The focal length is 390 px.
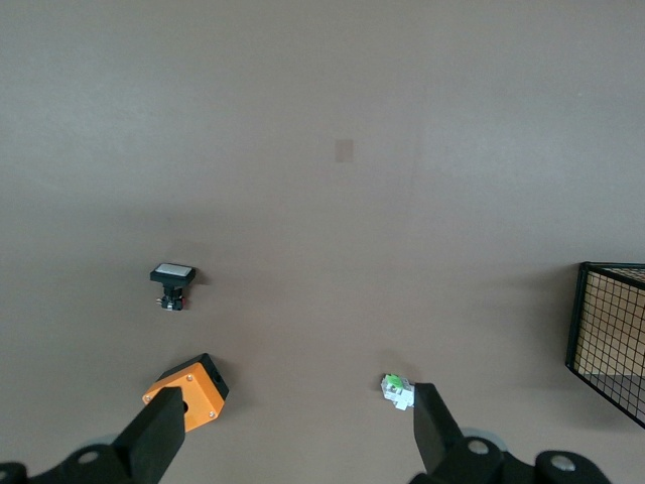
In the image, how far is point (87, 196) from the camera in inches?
20.71

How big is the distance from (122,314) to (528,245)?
57.7 centimetres

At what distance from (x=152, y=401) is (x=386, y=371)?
1.557ft

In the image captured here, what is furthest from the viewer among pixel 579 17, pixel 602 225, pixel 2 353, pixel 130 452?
pixel 2 353

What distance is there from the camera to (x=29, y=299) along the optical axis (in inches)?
21.78

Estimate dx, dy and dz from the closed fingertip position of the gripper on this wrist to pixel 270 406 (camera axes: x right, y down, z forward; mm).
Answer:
(-72, 176, 414)

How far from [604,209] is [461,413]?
1.150 ft

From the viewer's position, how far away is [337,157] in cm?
51.3

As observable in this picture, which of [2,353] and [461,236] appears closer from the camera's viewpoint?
[461,236]

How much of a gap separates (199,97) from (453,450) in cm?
50.7

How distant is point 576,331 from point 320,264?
37.1 cm

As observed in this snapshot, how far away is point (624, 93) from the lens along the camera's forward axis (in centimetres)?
49.5

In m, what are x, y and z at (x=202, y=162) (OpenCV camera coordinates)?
(-0.164, -0.111, 0.517)

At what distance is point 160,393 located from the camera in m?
0.14

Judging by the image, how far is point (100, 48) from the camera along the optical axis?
49.2cm

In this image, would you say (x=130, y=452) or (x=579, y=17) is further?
(x=579, y=17)

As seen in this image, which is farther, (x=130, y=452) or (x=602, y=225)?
(x=602, y=225)

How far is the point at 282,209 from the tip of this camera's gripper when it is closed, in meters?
0.38

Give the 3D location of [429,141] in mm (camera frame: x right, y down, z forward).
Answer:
(136, -136, 508)

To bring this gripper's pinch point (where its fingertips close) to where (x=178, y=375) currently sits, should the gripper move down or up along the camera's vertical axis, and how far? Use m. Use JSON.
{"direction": "down", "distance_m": 0.109}

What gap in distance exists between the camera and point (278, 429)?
58.5 centimetres

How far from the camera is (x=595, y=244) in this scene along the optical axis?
530mm

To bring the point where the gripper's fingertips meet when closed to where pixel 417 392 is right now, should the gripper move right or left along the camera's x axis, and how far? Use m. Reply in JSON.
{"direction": "right", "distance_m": 0.044}

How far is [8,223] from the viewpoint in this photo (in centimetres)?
53.4

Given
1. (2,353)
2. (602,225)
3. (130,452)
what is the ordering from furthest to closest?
1. (2,353)
2. (602,225)
3. (130,452)

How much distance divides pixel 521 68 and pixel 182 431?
544 millimetres

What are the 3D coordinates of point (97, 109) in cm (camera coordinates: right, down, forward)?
(-29.8, -17.9, 50.6)
